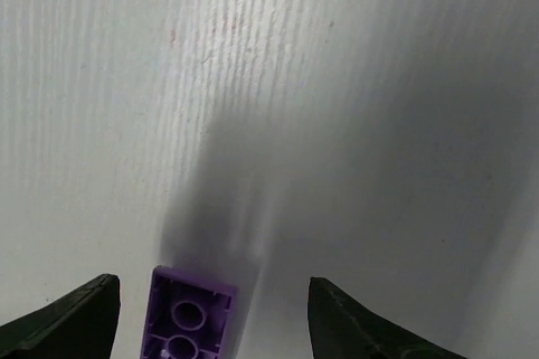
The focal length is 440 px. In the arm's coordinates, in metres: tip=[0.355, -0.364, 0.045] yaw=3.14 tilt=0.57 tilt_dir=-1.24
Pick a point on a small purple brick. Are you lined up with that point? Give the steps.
Small purple brick: pixel (189, 306)
Where the gripper would land: (229, 253)
Gap right in the image ≈ -0.013 m
Gap up in the image ≈ -0.017 m
Image right, in the arm's axes = (cos(yaw), sin(yaw)) = (cos(3.14), sin(3.14)) = (-1.000, 0.002)
Image up, in the arm's axes = (-sin(yaw), cos(yaw)) = (-0.002, -1.000)
Move = gap right · image right + gap up · image up = -0.013 · (-1.000, 0.002) + (-0.017) · (-0.002, -1.000) = (0.013, 0.017) m
New position = tip + move = (0.355, -0.364) + (0.013, 0.017) = (0.368, -0.347) m
Distance to move = √(0.013² + 0.017²) = 0.021 m
Lined up (within 0.02 m)? 0.021 ≥ 0.02, so no
